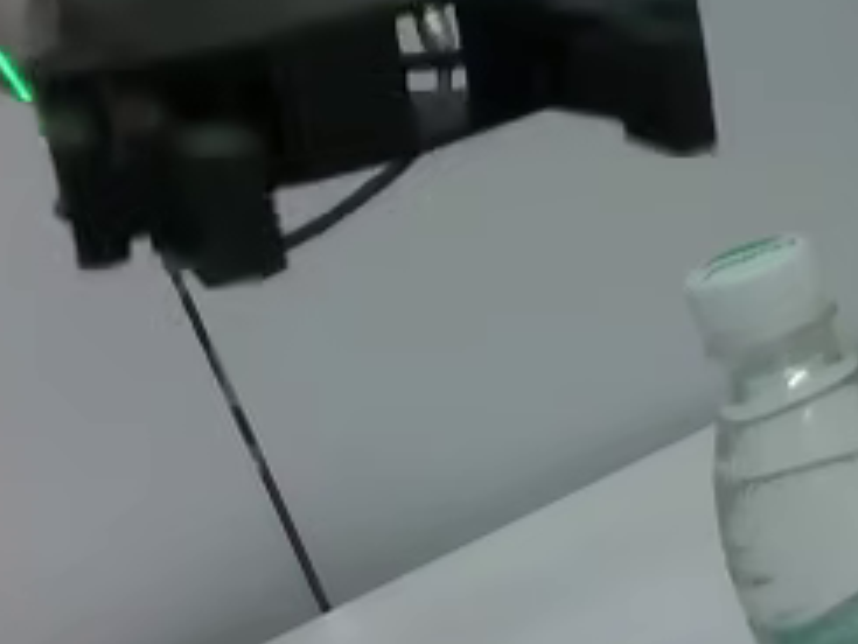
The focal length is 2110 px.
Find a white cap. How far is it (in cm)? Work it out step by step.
Position in the image: (761, 292)
Endpoints: (696, 313), (822, 271)
Span in the image = √((822 - 696)² + (313 - 271)²) = 133 px
True span ≈ 3.1 cm
Distance = focal length × true span / span in the image = 2110 × 3.1 / 133 = 49.2 cm
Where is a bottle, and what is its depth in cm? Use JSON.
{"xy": [856, 561], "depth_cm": 50.1}
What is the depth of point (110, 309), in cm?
88.0
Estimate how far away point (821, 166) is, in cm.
97.9
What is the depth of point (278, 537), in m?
0.929
